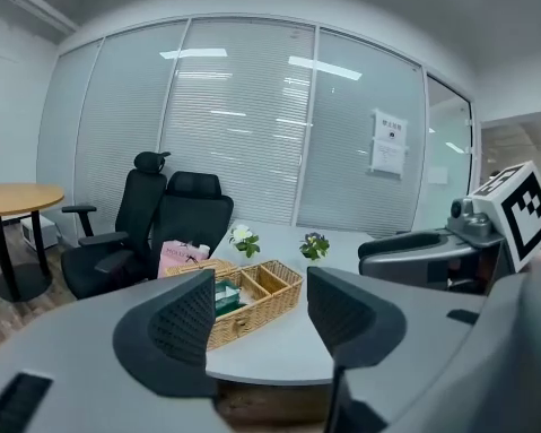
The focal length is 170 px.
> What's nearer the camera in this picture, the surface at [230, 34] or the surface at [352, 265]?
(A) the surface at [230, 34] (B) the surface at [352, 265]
B
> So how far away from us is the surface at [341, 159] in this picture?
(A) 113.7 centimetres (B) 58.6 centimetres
A
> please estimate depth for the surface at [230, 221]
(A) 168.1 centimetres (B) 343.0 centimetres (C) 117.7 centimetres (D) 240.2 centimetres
C
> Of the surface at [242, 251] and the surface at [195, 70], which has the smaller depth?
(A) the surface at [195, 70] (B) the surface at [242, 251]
B
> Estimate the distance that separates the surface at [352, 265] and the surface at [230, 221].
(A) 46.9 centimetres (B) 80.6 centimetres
B
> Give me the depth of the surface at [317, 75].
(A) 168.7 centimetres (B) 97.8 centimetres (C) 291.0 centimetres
B
